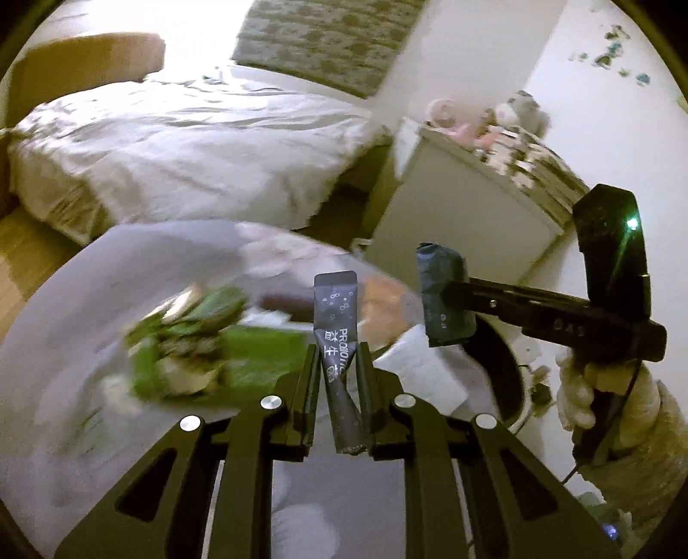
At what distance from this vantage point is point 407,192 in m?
0.72

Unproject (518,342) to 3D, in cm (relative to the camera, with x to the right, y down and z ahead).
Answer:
(61.1, 18.7, 73.4)

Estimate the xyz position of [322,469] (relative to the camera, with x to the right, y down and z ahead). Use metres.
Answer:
(-0.013, 0.143, 0.172)

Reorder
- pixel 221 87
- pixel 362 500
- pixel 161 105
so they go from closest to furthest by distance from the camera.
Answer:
pixel 362 500 → pixel 161 105 → pixel 221 87

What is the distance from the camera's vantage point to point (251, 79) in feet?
4.84

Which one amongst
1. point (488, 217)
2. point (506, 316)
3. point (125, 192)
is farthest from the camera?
point (488, 217)

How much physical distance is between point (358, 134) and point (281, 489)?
148.1cm

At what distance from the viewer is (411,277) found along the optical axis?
907 mm

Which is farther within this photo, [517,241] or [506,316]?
[517,241]

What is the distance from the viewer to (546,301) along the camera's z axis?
0.358ft

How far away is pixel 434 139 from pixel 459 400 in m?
0.63

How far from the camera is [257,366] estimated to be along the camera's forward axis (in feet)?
0.64

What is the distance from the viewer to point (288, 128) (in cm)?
114.4

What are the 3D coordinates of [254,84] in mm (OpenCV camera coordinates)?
(-635, -1530, 1485)

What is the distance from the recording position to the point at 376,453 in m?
0.07

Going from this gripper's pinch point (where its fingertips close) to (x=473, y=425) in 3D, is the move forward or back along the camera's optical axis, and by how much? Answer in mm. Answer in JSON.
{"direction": "back", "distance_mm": 65}

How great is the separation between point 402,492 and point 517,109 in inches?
60.57

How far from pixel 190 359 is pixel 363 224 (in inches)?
59.74

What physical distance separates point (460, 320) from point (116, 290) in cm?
30.8

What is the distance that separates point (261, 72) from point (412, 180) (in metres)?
1.69

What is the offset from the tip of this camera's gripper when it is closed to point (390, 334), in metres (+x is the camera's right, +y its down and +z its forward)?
(0.054, 0.014, 0.138)

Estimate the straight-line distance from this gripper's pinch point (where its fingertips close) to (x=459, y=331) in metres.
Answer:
0.10

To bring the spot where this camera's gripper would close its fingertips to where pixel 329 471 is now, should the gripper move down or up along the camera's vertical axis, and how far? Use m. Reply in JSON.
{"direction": "down", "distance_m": 0.110}

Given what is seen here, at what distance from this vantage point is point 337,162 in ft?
3.40

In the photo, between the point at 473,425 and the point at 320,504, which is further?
the point at 320,504

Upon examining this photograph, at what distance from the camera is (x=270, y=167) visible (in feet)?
2.08

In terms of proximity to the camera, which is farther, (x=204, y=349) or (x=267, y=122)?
(x=267, y=122)
